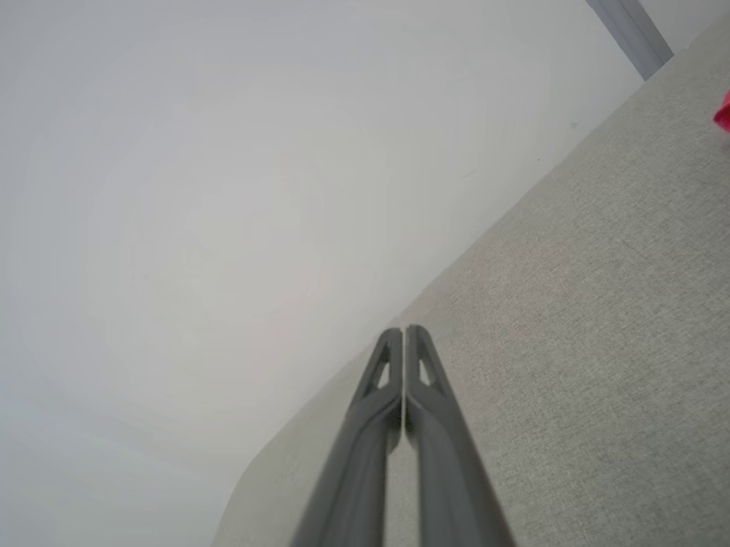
Estimate the camera's range to the spot at pixel (x=421, y=45). [centimeters] Just the number.
Answer: 43.5
Estimate the camera's range to the spot at pixel (x=534, y=453). [centimeters] Just the number.
Answer: 20.6
Estimate the camera's range to the spot at pixel (x=284, y=475). [centimeters] Just the number.
Answer: 47.7
